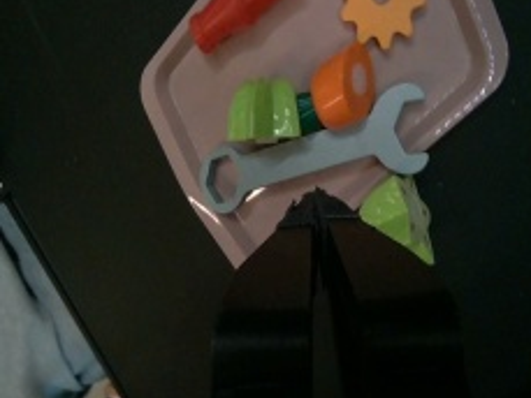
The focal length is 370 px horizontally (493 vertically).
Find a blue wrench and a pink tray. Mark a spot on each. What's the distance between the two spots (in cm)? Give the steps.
Blue wrench: pixel (314, 153), depth ~ 23.8 cm
Pink tray: pixel (476, 33), depth ~ 21.2 cm
Difference in the image plane ~ 10.8 cm
Depth difference = 23.8 - 21.2 = 2.6 cm
Distance = sqrt(difference in the image plane**2 + depth difference**2) = sqrt(10.8**2 + 2.6**2) = 11.1 cm
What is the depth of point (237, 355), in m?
0.07
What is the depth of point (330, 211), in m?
0.12
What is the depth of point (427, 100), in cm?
23.2
